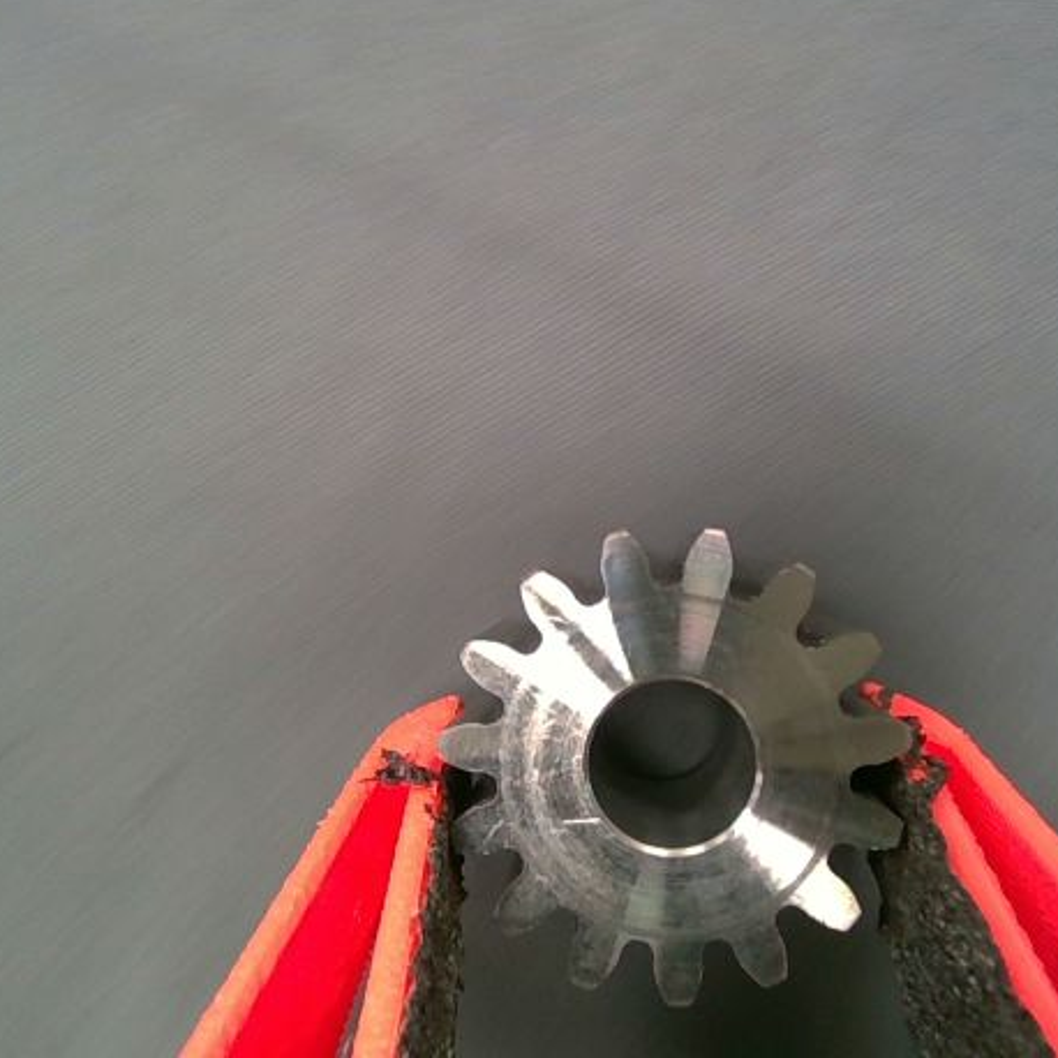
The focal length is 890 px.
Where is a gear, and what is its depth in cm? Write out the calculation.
Position in the image: (680, 851)
Opposite edges: (594, 603), (787, 969)
Apparent size = √((787 − 594)² + (969 − 603)²) = 414 px
Actual size ≈ 3.5 cm
Depth = focal length × actual size ÷ apparent size = 890 × 3.5 ÷ 414 = 7.5 cm
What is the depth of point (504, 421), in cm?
10.3
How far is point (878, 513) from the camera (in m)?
0.101
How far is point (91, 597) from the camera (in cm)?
10.2
